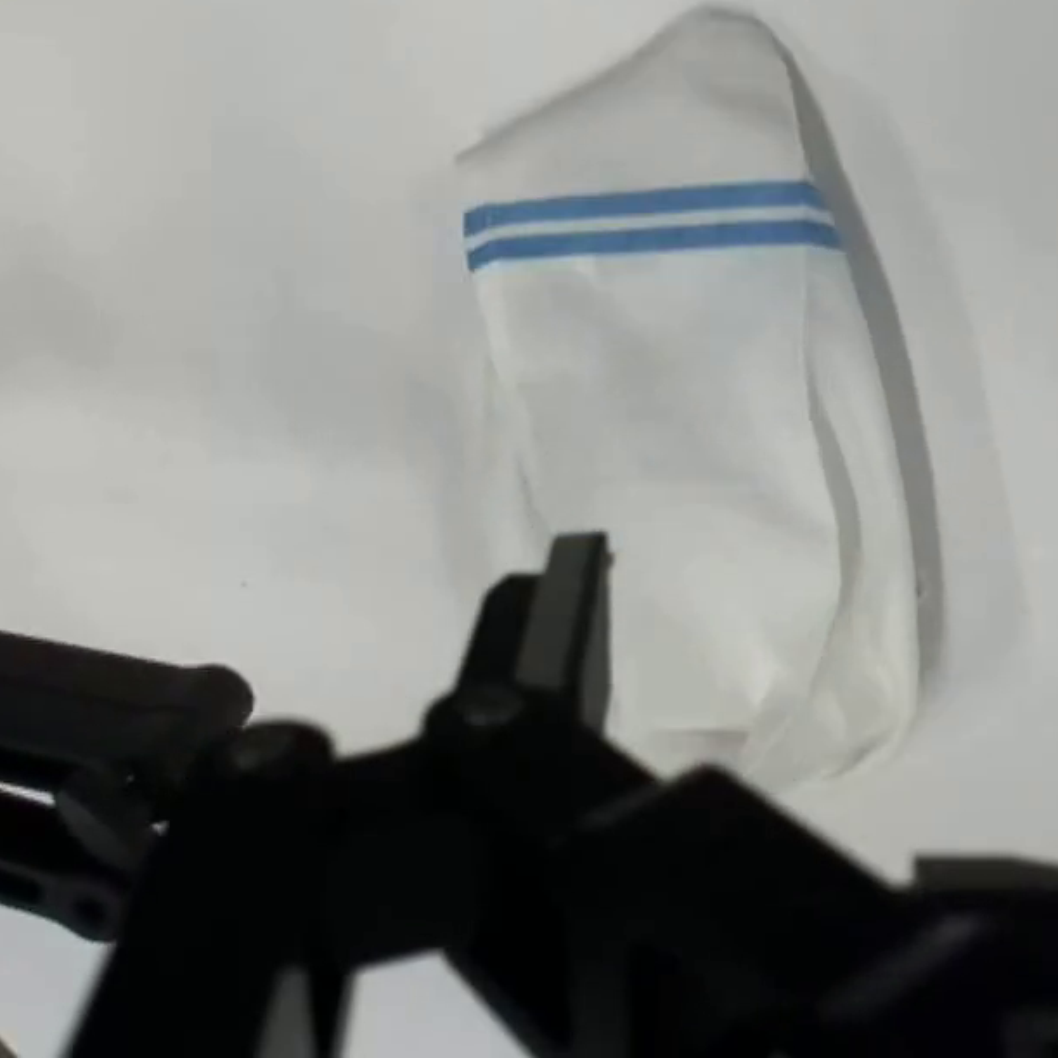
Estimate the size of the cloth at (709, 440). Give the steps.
True size ≈ 31.0 cm
Endpoints: (620, 61), (792, 788)
Size in the image = √((792 − 620)² + (788 − 61)²) = 747 px
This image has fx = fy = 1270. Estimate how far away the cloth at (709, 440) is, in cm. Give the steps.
Distance = focal length × true size / size in the image = 1270 × 31.0 / 747 = 52.7 cm
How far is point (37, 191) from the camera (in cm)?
55.0
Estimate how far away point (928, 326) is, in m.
0.525
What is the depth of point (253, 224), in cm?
54.4
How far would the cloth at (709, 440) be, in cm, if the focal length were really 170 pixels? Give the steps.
Distance = focal length × true size / size in the image = 170 × 31.0 / 747 = 7.1 cm
